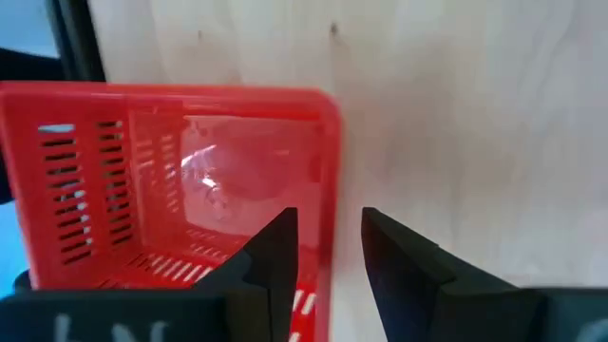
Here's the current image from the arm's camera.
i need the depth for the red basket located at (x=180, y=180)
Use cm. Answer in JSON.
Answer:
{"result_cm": 17.4}
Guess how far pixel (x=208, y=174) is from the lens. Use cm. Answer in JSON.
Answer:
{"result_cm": 16.9}
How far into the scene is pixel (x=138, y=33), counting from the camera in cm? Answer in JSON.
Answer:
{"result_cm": 17.2}
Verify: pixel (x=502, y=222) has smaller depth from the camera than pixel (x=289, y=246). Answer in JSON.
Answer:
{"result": false}
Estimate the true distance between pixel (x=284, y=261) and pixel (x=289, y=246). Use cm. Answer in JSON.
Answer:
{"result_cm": 0.7}
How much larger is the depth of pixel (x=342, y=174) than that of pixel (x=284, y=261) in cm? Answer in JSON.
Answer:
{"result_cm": 7.8}
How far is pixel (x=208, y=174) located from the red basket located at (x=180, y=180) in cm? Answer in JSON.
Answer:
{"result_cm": 1.8}
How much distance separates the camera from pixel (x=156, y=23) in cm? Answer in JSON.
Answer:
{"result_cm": 16.6}
